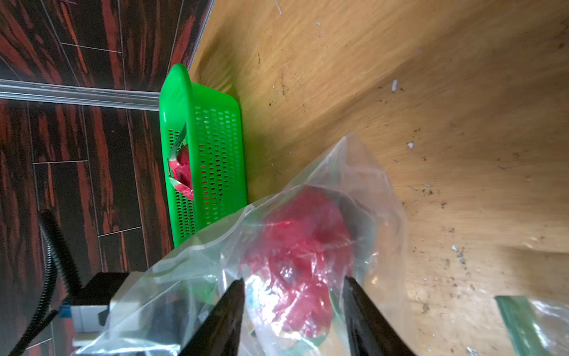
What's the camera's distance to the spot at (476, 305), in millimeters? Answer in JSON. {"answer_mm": 129}
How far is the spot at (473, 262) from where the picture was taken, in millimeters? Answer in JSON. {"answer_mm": 128}
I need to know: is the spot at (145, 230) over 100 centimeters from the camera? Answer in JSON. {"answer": false}
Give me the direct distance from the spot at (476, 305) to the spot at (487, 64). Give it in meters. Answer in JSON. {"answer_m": 0.139}
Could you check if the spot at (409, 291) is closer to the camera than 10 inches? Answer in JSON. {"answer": true}
